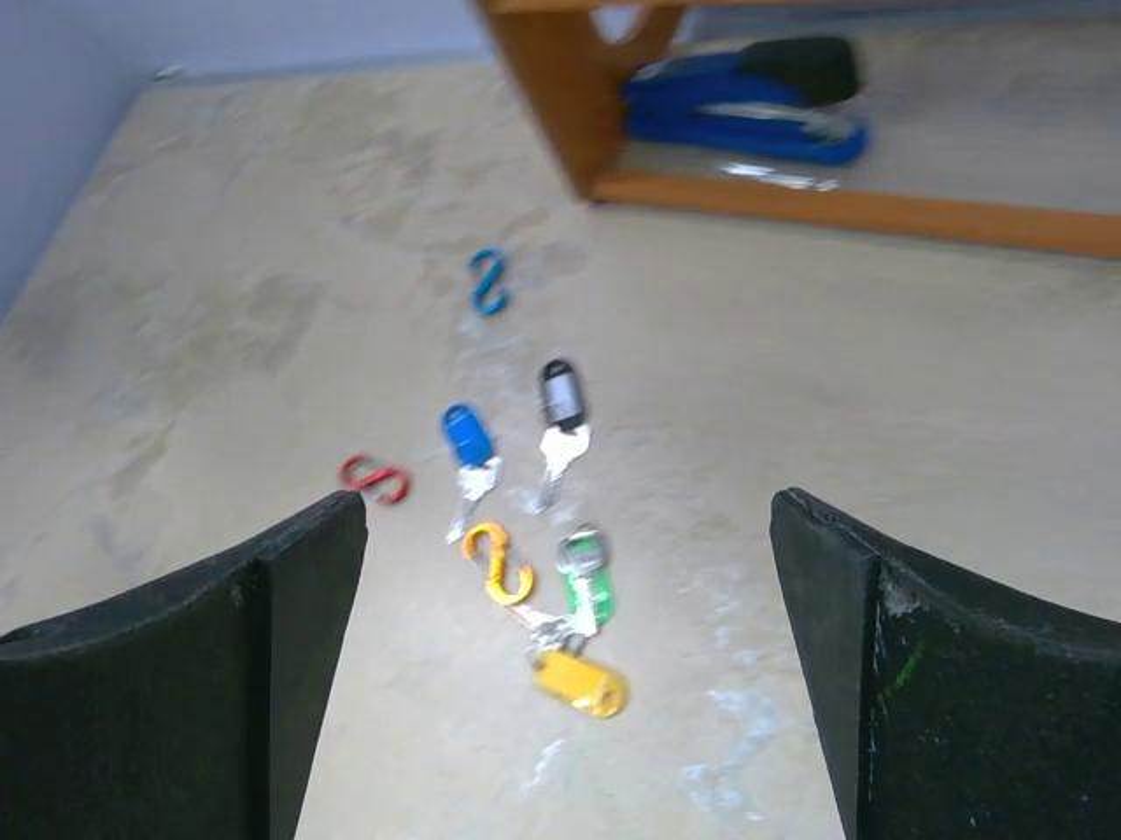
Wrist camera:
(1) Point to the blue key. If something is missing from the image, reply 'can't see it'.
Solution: (x=465, y=438)
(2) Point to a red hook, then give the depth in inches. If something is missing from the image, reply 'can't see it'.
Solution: (x=373, y=478), 17.0 inches
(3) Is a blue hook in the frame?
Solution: yes
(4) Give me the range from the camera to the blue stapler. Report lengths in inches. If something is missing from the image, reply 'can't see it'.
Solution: 15.4 inches
